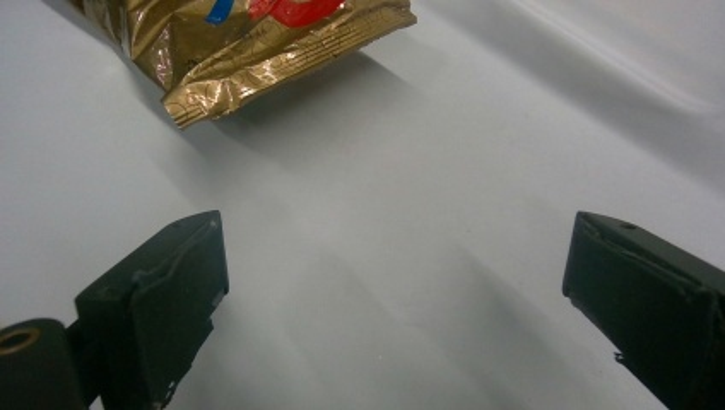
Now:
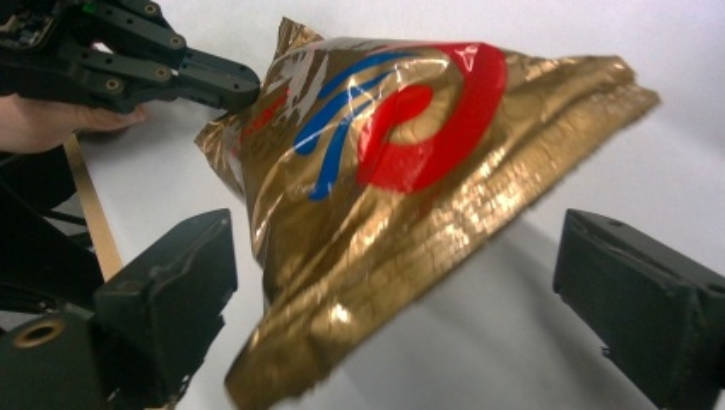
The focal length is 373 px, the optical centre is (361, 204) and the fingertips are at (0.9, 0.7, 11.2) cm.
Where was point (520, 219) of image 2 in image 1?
[354, 50]
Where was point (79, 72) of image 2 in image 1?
out of view
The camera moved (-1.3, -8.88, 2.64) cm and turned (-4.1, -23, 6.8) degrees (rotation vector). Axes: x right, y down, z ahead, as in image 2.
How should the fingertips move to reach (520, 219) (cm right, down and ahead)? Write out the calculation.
Match in image 1: (354, 50)
Lens distortion: small
Corrected for the turn = (354, 50) rotated by (4.1, 23, -6.8) degrees = (491, -2)
Shift in y = -2 - 219 = -221 px
Pixels from centre = -2 - 204 = -206 px
Depth = (focal length * move down - pixels from centre * move ahead) / shift = (373 * (-8.88) - (-206) * 2.64) / (-221) = (-3312.24 - (-543.84)) / (-221) = -2768.4 / (-221) = 12.5 cm
Right of the camera = (x - centre x) * depth / focal length = (520 - 361) * 12.5 / 373 = 5.3 cm
Down from the camera = (y - centre y) * depth / focal length = (219 - 204) * 12.5 / 373 = 0.5 cm
From the fingertips = (right, down, depth) - fingertips = (5.3, 0.5, 12.5) - (0.9, 0.7, 11.2) = (4.4, -0.2, 1.3) cm
If I closed now, would that point be between the fingertips? maybe
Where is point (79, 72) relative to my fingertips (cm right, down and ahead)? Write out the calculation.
Match in image 1: out of view, so can't triangulate
Depth ~ 17.3 cm
Right of the camera = (x - centre x) * depth / focal length = (79 - 361) * 17.3 / 373 = -13.1 cm
Down from the camera = (y - centre y) * depth / focal length = (72 - 204) * 17.3 / 373 = -6.1 cm
From the fingertips = (right, down, depth) - fingertips = (-13.1, -6.1, 17.3) - (0.9, 0.7, 11.2) = (-14.0, -6.8, 6.1) cm
If I closed now, would that point be between the fingertips? no
